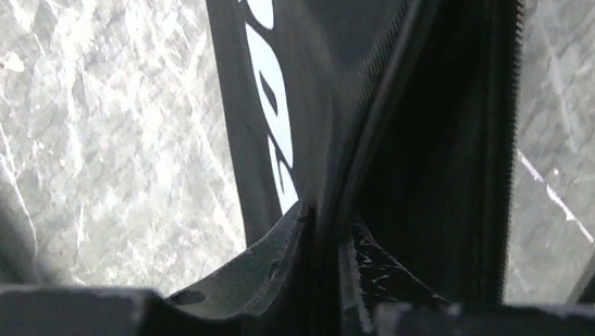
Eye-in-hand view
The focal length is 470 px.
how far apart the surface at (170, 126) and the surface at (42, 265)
Around 4.8 inches.
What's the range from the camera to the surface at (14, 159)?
Somewhere near 11.6 inches.
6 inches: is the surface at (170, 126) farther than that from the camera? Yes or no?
yes
